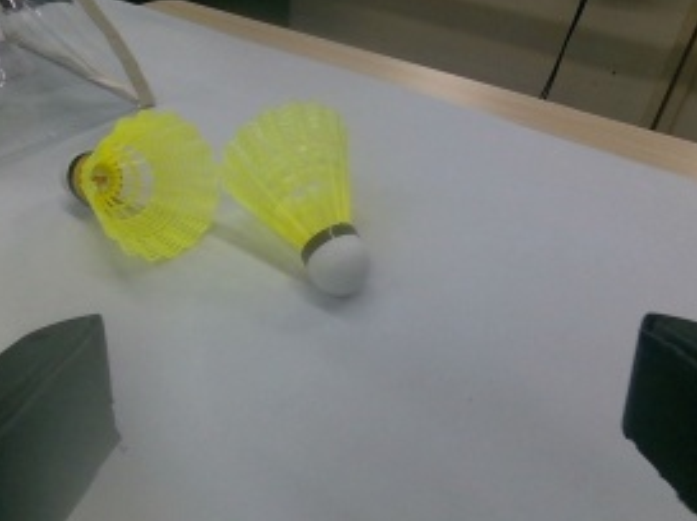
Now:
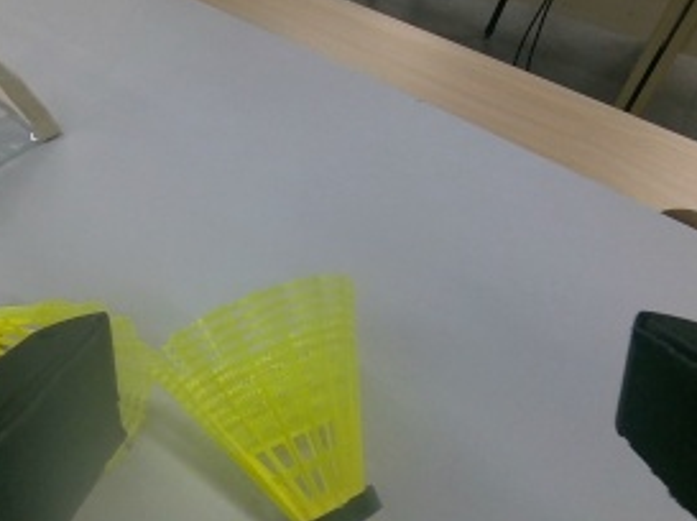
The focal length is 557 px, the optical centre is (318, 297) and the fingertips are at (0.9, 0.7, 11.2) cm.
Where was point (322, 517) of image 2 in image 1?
[319, 232]
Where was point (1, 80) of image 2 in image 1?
[124, 59]
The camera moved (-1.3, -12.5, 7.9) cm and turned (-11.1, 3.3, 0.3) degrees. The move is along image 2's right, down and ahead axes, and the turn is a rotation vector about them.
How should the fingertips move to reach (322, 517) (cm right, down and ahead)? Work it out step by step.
Same point in image 1: (319, 232)
Lens distortion: small
With the camera's turn undone = (319, 232) rotated by (11.1, -3.3, -0.3) degrees = (285, 118)
Disparity in y = 118 - 517 = -399 px
Pixels from centre = 118 - 297 = -179 px
Depth = (focal length × move down - pixels from centre × move ahead) / disparity = (557 × (-12.5) - (-179) × 7.9) / (-399) = (-6962.5 - (-1414.1)) / (-399) = -5548.4 / (-399) = 13.9 cm
Right of the camera = (x - centre x) × depth / focal length = (322 - 318) × 13.9 / 557 = 0.1 cm
Down from the camera = (y - centre y) × depth / focal length = (517 - 297) × 13.9 / 557 = 5.5 cm
From the fingertips = (right, down, depth) - fingertips = (0.1, 5.5, 13.9) - (0.9, 0.7, 11.2) = (-0.8, 4.8, 2.7) cm
Would the fingertips close on that exact spot? no
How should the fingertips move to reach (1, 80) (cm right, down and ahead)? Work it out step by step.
Same point in image 1: (124, 59)
Lens distortion: small
With the camera's turn undone = (124, 59) rotated by (11.1, -3.3, -0.3) degrees = (61, -89)
Disparity in y = -89 - 80 = -169 px
Pixels from centre = -89 - 297 = -386 px
Depth = (focal length × move down - pixels from centre × move ahead) / disparity = (557 × (-12.5) - (-386) × 7.9) / (-169) = (-6962.5 - (-3049.4)) / (-169) = -3913.1 / (-169) = 23.2 cm
Right of the camera ≈ -13.4 cm
Down from the camera ≈ -9.1 cm
From the fingertips = (right, down, depth) - fingertips = (-13.4, -9.1, 23.2) - (0.9, 0.7, 11.2) = (-14.3, -9.8, 12.0) cm
Would the fingertips close on that exact spot? no
